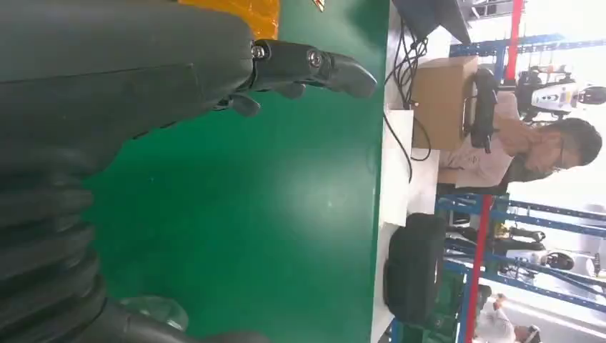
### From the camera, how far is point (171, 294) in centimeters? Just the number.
28.1

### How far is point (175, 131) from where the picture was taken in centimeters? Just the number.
26.7

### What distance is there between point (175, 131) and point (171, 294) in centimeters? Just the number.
14.8

